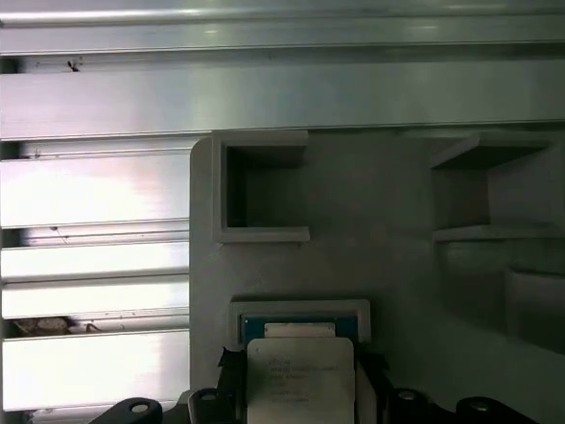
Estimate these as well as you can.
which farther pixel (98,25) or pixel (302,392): pixel (98,25)
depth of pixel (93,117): 173 mm
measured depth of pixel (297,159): 154 mm
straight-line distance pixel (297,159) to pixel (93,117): 97 mm
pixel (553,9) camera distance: 191 mm
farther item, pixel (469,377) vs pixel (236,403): pixel (469,377)
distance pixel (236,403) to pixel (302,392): 41 mm
